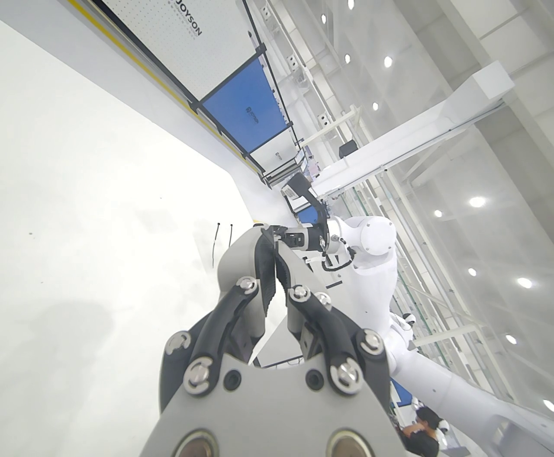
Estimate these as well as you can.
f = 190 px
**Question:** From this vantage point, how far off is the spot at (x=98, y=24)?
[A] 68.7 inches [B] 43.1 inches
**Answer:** B

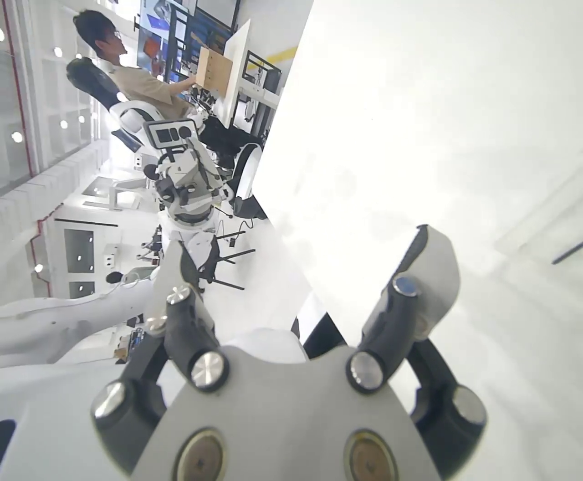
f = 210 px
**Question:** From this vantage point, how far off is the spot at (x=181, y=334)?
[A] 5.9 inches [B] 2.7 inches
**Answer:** B

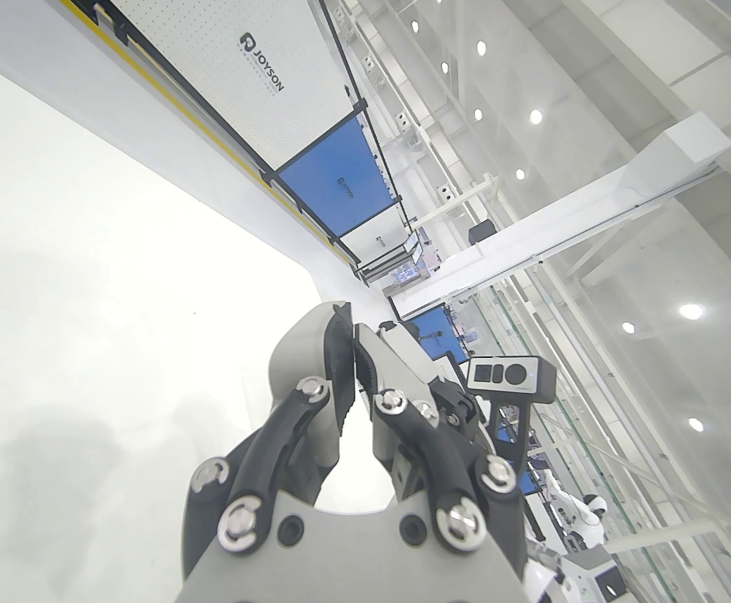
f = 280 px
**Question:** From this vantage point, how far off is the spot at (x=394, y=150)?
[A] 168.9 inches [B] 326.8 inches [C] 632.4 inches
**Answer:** A

